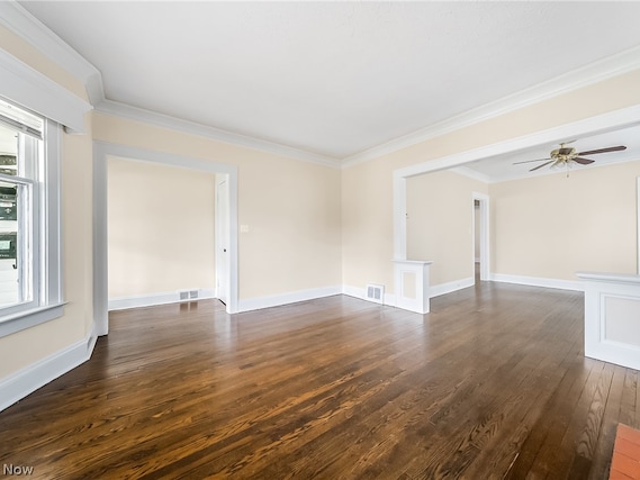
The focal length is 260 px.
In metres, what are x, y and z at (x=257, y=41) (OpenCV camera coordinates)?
(-0.49, -1.57, 2.08)

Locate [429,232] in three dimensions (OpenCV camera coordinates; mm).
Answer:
(2206, -161, 5222)

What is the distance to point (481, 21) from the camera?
1858 millimetres

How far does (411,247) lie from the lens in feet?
16.1

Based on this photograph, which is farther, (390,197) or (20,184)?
(390,197)

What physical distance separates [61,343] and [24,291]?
50 centimetres

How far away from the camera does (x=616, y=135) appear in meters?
3.79

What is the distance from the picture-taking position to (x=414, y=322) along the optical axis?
3.50m

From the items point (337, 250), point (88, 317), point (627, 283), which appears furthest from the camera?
point (337, 250)

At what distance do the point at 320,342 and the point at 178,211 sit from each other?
3.46 meters

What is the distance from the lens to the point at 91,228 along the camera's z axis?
2.84m

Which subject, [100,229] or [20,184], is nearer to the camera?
[20,184]

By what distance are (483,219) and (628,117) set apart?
4719mm

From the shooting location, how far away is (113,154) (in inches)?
123

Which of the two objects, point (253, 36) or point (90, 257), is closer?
point (253, 36)

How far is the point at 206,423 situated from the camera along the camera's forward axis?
1.62 m

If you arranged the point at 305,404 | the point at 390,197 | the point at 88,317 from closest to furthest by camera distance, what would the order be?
1. the point at 305,404
2. the point at 88,317
3. the point at 390,197

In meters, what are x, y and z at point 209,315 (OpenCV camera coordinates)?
(-1.60, 1.10, 3.88)

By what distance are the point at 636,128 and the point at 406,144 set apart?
3.11 m

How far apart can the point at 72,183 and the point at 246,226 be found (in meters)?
2.06

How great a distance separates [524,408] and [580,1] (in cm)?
272

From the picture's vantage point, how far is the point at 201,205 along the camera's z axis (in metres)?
4.90

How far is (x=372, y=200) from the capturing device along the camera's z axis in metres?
4.70
